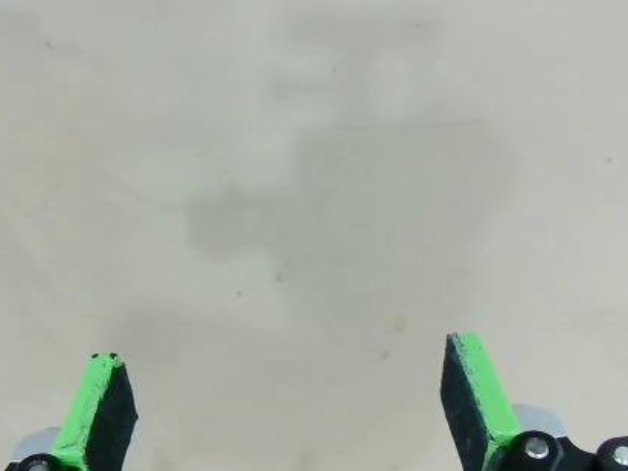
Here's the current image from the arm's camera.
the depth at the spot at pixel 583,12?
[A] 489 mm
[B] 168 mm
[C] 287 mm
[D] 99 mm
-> C
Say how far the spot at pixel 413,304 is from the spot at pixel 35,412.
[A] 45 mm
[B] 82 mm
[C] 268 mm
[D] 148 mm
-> C
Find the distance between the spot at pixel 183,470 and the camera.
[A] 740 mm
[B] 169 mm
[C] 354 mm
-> C
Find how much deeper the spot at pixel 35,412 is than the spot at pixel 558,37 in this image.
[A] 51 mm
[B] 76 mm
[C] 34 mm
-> A
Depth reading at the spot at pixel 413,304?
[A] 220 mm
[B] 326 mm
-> B
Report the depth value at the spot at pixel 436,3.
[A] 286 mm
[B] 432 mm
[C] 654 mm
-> A
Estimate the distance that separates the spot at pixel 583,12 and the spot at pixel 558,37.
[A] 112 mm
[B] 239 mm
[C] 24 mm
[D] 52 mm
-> C
